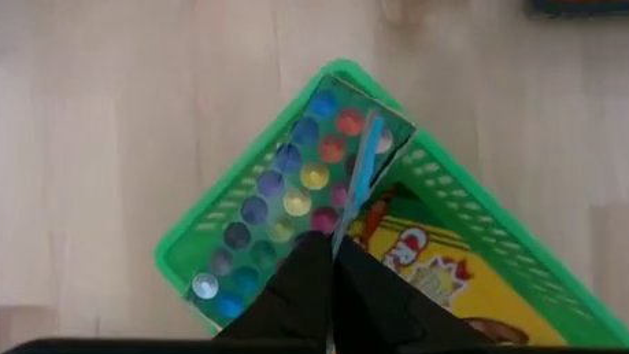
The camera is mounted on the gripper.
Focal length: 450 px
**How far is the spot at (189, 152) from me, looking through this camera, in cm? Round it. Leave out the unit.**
24

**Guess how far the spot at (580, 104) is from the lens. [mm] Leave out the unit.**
219

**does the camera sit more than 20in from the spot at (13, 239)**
No

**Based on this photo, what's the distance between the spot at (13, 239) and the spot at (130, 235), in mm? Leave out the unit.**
78

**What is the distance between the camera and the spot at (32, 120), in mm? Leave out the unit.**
249

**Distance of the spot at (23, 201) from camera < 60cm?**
Yes

